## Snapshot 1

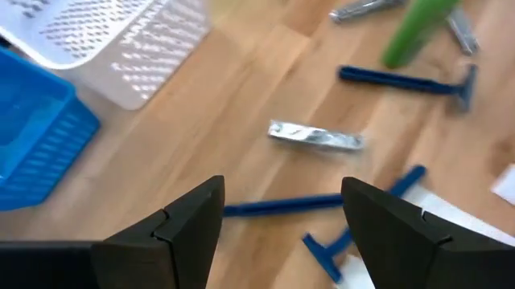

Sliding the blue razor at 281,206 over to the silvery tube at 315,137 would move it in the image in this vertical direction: up.
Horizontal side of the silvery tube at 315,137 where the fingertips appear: left
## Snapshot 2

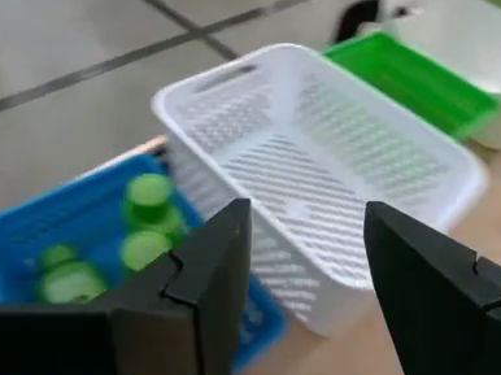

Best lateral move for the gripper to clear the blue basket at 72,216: right.
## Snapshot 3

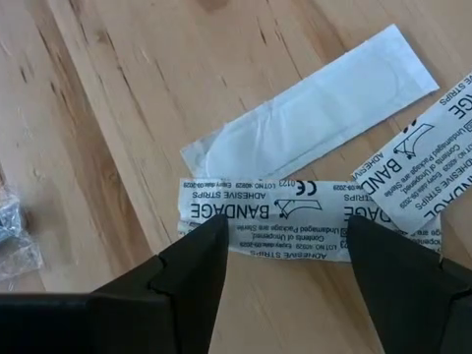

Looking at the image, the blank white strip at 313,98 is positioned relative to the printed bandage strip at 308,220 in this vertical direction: up.
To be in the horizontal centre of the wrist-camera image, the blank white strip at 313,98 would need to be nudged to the left.
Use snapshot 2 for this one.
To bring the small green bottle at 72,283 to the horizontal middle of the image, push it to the right.
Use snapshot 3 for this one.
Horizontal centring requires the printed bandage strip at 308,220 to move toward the left.
